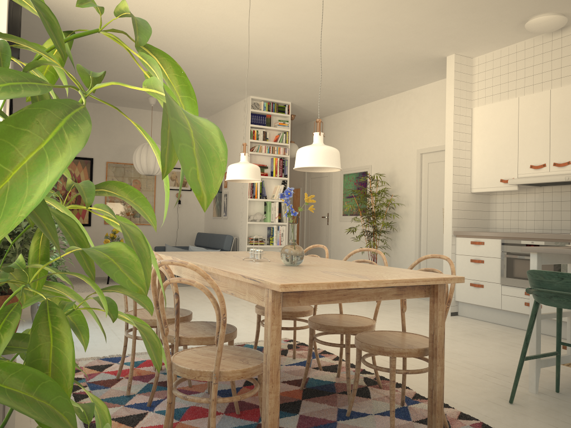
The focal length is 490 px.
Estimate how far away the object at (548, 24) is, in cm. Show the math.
Edges: (524, 26), (567, 20)
Actual span ≈ 39.6 cm
Apparent span = √((567 − 524)² + (26 − 20)²) = 43 px
Distance = focal length × actual span / apparent span = 490 × 39.6 / 43 = 451.3 cm
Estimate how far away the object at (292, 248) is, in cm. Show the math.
Edges: (293, 188), (293, 265)
Actual span ≈ 38.7 cm
Apparent span = 265 − 188 = 77 px
Distance = focal length × actual span / apparent span = 490 × 38.7 / 77 = 246.3 cm
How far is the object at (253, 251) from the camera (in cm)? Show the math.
Edges: (254, 236), (254, 261)
Actual span ≈ 13.7 cm
Apparent span = 261 − 236 = 25 px
Distance = focal length × actual span / apparent span = 490 × 13.7 / 25 = 268.5 cm
